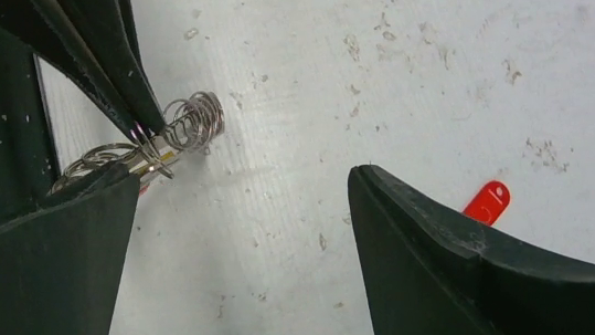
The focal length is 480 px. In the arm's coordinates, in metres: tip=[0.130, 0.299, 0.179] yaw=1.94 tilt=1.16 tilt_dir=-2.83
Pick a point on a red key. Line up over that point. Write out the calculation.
Red key: pixel (486, 208)
Going straight down, the gripper lands at: (210, 216)
Offset right in the picture: about 0.200 m
Offset up in the picture: about 0.007 m
Picture right, in the arm's axes = (cos(yaw), sin(yaw)) = (cos(1.94), sin(1.94)) = (-0.361, 0.933)
Picture up, in the arm's axes = (-sin(yaw), cos(yaw)) = (-0.933, -0.361)
Move = offset right * picture right + offset up * picture up = 0.200 * (-0.361, 0.933) + 0.007 * (-0.933, -0.361) = (-0.079, 0.184) m
Goal = tip + move = (0.130, 0.299) + (-0.079, 0.184) = (0.051, 0.483) m
Length of the move = sqrt((-0.079)^2 + 0.184^2) = 0.200 m
Lined up to begin with (within 0.02 m)? 0.200 >= 0.02, so no
